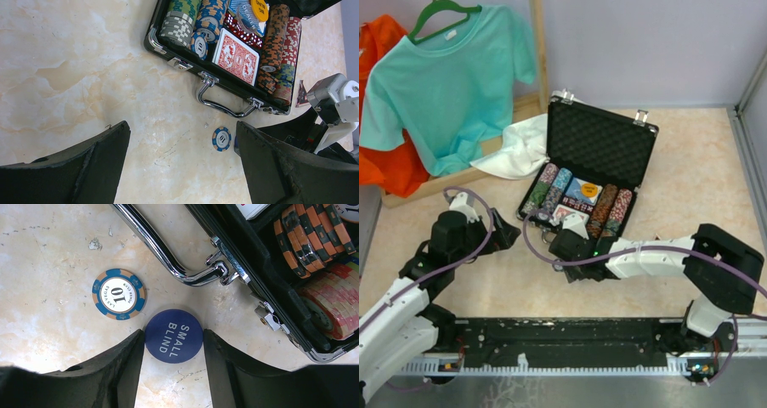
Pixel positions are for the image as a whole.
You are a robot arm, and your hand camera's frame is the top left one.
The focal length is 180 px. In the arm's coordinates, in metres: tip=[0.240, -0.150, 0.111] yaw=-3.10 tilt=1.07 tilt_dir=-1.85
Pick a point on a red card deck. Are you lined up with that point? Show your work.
Red card deck: at (236, 56)
Going straight down, the gripper lands at: (144, 124)
Offset right in the image ≈ 0.135 m
Offset up in the image ≈ 0.104 m
Image right, in the arm's axes = (cos(yaw), sin(yaw)) = (cos(-3.10), sin(-3.10)) = (-0.999, -0.042)
Image up, in the arm's axes = (-sin(yaw), cos(yaw)) = (0.042, -0.999)
Move = offset right * image right + offset up * image up = 0.135 * (-0.999, -0.042) + 0.104 * (0.042, -0.999) = (-0.130, -0.110) m
Goal = tip + move = (0.240, -0.150) + (-0.130, -0.110) = (0.110, -0.260) m
Distance to move = sqrt((-0.130)^2 + (-0.110)^2) = 0.170 m
Lined up (within 0.02 m)? 0.170 >= 0.02, so no
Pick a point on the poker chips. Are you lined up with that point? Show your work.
Poker chips: at (182, 21)
Going straight down, the gripper lands at: (144, 124)
Offset right in the image ≈ 0.026 m
Offset up in the image ≈ 0.122 m
Image right, in the arm's axes = (cos(yaw), sin(yaw)) = (cos(-3.10), sin(-3.10)) = (-0.999, -0.042)
Image up, in the arm's axes = (-sin(yaw), cos(yaw)) = (0.042, -0.999)
Move = offset right * image right + offset up * image up = 0.026 * (-0.999, -0.042) + 0.122 * (0.042, -0.999) = (-0.021, -0.123) m
Goal = tip + move = (0.240, -0.150) + (-0.021, -0.123) = (0.219, -0.273) m
Distance to move = sqrt((-0.021)^2 + (-0.123)^2) = 0.125 m
Lined up (within 0.02 m)? 0.125 >= 0.02, so no
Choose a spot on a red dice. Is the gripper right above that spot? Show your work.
Red dice: at (239, 34)
Going straight down, the gripper lands at: (144, 124)
Offset right in the image ≈ 0.147 m
Offset up in the image ≈ 0.147 m
Image right, in the arm's axes = (cos(yaw), sin(yaw)) = (cos(-3.10), sin(-3.10)) = (-0.999, -0.042)
Image up, in the arm's axes = (-sin(yaw), cos(yaw)) = (0.042, -0.999)
Move = offset right * image right + offset up * image up = 0.147 * (-0.999, -0.042) + 0.147 * (0.042, -0.999) = (-0.141, -0.153) m
Goal = tip + move = (0.240, -0.150) + (-0.141, -0.153) = (0.099, -0.303) m
Distance to move = sqrt((-0.141)^2 + (-0.153)^2) = 0.208 m
Lined up (within 0.02 m)? 0.208 >= 0.02, so no
